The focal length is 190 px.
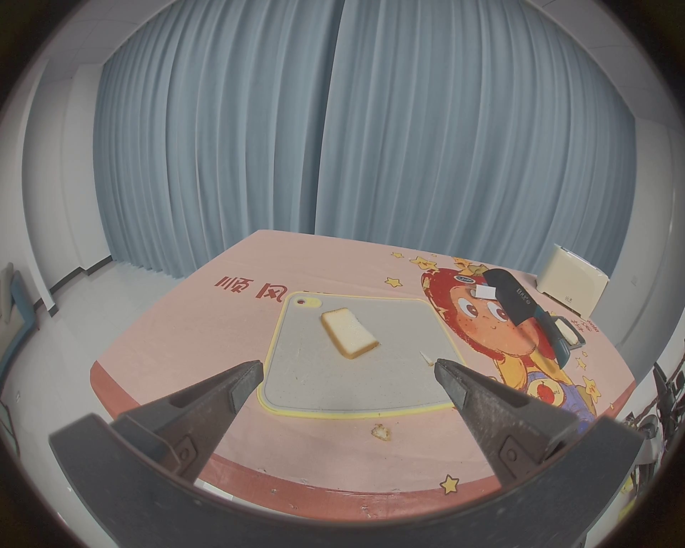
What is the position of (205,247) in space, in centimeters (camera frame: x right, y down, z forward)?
(-106.9, -21.4, 124.0)

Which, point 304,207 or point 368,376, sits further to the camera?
point 304,207

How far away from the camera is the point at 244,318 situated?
0.256 m

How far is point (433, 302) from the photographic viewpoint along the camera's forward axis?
344 millimetres

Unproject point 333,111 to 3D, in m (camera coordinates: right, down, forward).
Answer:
(-0.047, -0.821, 0.753)

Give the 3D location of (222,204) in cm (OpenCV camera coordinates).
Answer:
(-81.0, -46.8, 107.6)

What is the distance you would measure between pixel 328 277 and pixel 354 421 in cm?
27.2

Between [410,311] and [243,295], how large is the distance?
29.2 cm

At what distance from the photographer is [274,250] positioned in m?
0.469

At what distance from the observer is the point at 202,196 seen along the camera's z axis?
1055 mm

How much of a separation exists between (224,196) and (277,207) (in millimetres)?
405

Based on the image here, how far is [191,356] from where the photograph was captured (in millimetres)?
184

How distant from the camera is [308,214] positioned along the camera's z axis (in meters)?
1.050

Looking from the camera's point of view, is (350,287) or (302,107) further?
(302,107)

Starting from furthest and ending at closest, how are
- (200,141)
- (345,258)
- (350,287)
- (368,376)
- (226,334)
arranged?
(200,141) → (345,258) → (350,287) → (226,334) → (368,376)

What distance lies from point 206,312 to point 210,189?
1.224 m

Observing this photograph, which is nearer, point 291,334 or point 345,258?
point 291,334

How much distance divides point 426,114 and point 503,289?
0.947m

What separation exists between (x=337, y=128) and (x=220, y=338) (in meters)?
1.032

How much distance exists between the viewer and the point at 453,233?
1.002 meters

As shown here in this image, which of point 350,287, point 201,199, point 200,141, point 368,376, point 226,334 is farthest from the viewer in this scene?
point 201,199

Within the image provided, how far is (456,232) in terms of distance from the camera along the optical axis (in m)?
1.002

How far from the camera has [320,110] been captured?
0.770m
